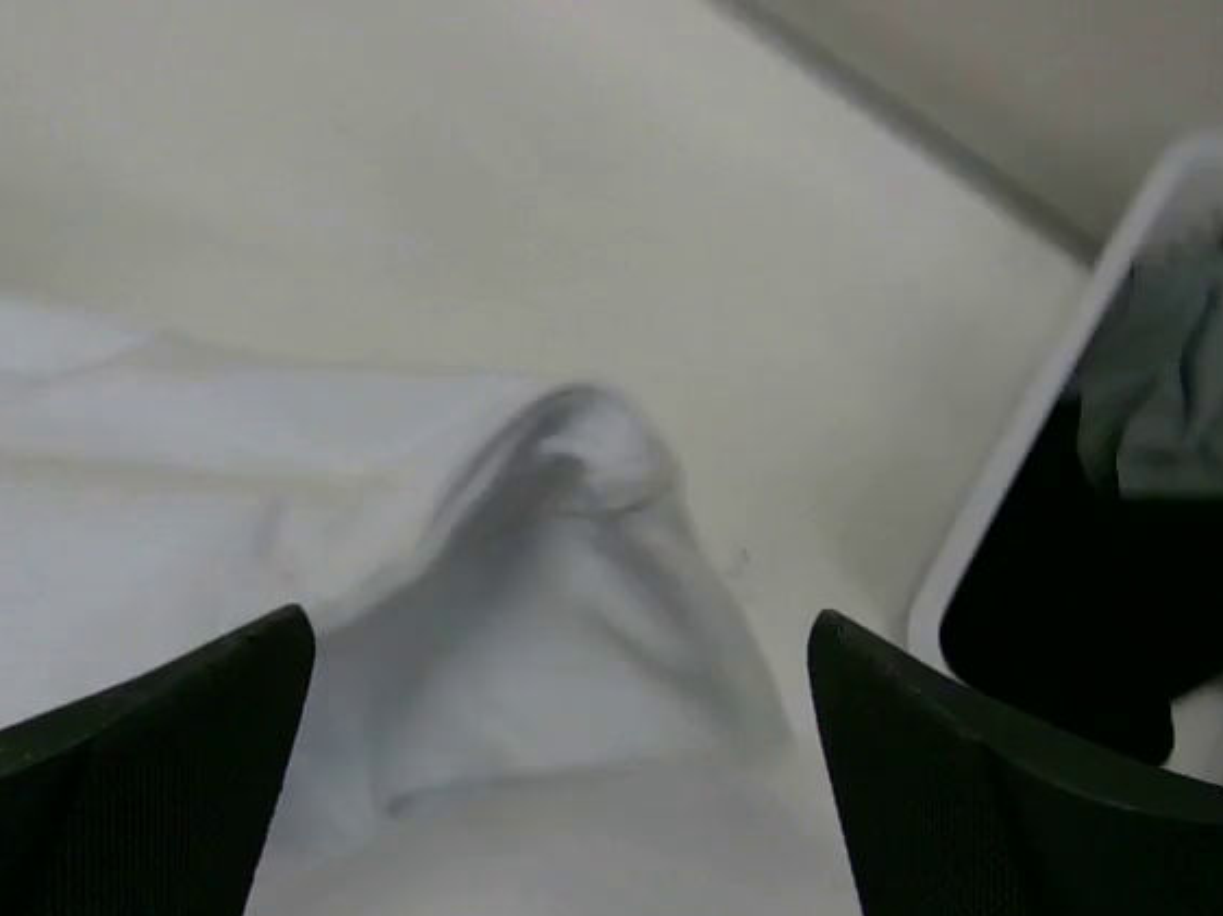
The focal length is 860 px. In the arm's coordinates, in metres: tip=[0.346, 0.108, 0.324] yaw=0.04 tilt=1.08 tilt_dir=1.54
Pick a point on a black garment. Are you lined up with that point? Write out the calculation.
Black garment: at (1097, 608)
Where the gripper would land if lowered vertically: (508, 671)
Gap right in the picture: about 0.310 m
Gap up in the picture: about 0.034 m
Picture right, in the arm's axes = (cos(yaw), sin(yaw)) = (cos(0.04), sin(0.04)) = (0.999, 0.040)
Picture up, in the arm's axes = (-sin(yaw), cos(yaw)) = (-0.040, 0.999)
Move = gap right * picture right + gap up * picture up = 0.310 * (0.999, 0.040) + 0.034 * (-0.040, 0.999) = (0.308, 0.046) m
Target = tip + move = (0.346, 0.108) + (0.308, 0.046) = (0.654, 0.154) m
Distance to move = sqrt(0.308^2 + 0.046^2) = 0.311 m
Lined up (within 0.02 m)? 0.311 >= 0.02, so no
